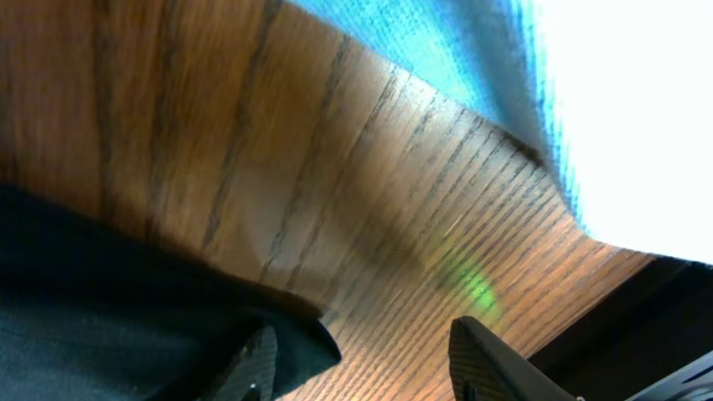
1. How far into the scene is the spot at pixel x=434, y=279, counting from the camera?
10.4cm
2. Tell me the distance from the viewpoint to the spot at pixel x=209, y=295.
8.6cm
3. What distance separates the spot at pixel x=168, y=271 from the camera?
7.8cm
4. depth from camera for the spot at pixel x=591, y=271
12.3cm
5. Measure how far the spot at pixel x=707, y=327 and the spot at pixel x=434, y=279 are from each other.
8.2cm
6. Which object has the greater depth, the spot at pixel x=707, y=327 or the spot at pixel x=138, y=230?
the spot at pixel x=707, y=327
